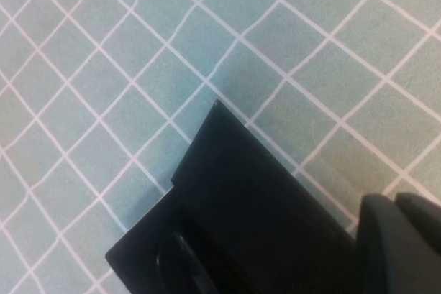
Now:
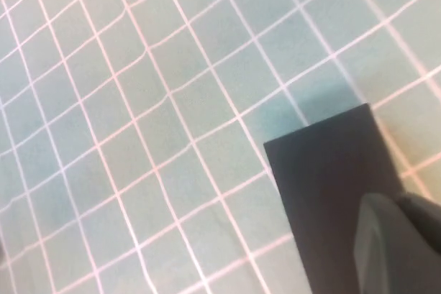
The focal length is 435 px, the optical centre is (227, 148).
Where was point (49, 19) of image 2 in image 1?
out of view
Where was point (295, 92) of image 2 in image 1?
[143, 161]
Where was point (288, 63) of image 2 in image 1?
[132, 135]
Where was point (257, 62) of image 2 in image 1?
[105, 141]
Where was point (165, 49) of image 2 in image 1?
[17, 148]
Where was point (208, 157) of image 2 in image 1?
[78, 244]
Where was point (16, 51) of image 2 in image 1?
out of view
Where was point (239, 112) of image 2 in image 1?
[98, 192]
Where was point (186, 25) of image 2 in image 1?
[33, 119]
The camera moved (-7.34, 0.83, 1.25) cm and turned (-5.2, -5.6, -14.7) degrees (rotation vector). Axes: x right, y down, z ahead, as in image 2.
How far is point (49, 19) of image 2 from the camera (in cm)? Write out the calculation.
Match in image 1: out of view, so can't triangulate
Depth ≈ 40.0 cm
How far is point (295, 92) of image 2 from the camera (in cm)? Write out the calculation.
Match in image 1: (143, 161)
Lens distortion: small
Corrected for the turn = (143, 161) rotated by (5.2, 5.6, 14.7) degrees = (190, 106)
Parallax in x = 190 - 295 = -105 px
Pixels from centre = 190 - 227 = -37 px
Depth = (focal length * move right - pixels from centre * move ahead) / parallax = (435 * (-7.34) - (-37) * 1.25) / (-105) = (-3192.9 - (-46.25)) / (-105) = -3146.65 / (-105) = 30.0 cm
